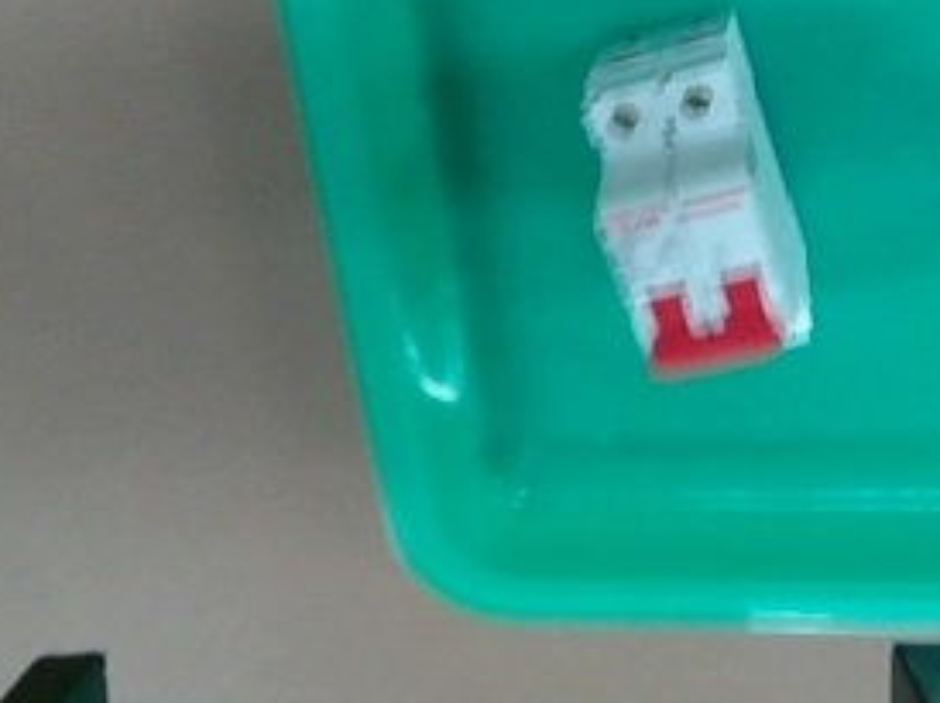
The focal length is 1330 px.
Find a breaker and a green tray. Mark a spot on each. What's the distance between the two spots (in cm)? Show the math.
Breaker: pixel (691, 200), depth ≈ 29.7 cm
Green tray: pixel (324, 49), depth ≈ 33.1 cm
Gap across the image ≈ 9.6 cm
Depth gap = 33.1 - 29.7 = 3.4 cm
Straight-line distance = √(gap across the image² + depth gap²) = √(9.6² + 3.4²) = 10.2 cm
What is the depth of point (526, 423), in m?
0.41
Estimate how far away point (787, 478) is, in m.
0.41
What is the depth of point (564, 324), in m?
0.40
